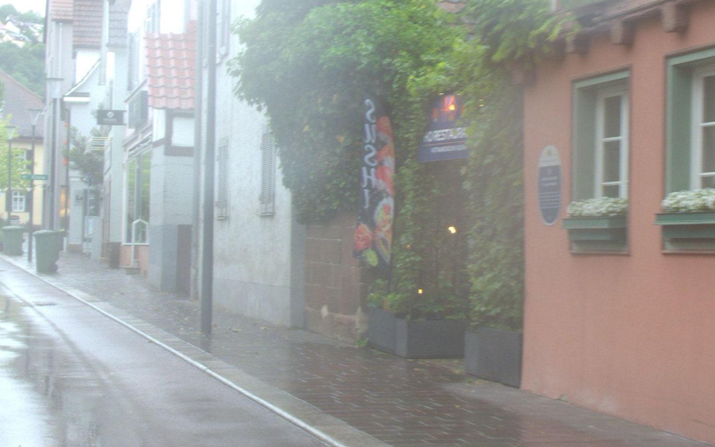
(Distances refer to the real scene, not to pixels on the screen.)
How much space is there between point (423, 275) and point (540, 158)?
3779 mm

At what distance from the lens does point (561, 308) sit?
13370 mm

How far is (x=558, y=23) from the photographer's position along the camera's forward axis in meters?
13.0

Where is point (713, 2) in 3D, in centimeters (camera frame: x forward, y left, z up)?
(1073, -226, 139)

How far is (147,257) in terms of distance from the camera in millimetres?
39749

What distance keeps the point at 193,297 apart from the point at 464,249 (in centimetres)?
1248

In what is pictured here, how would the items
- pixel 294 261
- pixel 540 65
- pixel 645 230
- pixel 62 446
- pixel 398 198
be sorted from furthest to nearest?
1. pixel 294 261
2. pixel 398 198
3. pixel 540 65
4. pixel 645 230
5. pixel 62 446

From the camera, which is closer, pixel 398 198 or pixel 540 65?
pixel 540 65

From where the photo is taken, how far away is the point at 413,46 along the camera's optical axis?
17778 mm

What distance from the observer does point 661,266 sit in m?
11.6

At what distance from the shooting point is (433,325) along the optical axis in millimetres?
16967

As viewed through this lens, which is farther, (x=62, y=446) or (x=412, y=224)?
(x=412, y=224)

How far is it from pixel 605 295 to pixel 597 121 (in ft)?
4.41

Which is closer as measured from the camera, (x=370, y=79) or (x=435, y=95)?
(x=435, y=95)

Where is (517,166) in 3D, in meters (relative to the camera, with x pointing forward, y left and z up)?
(14.48, -1.37, 0.49)

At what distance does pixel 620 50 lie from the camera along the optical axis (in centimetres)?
1231

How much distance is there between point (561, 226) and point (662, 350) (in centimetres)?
209

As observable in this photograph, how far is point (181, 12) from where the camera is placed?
35.6 meters

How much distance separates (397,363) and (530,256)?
293cm

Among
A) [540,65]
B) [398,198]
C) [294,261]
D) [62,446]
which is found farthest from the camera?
[294,261]

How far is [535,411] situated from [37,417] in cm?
371

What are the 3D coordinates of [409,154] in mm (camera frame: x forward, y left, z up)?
(17800, -551, 725)

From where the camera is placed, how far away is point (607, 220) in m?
12.3
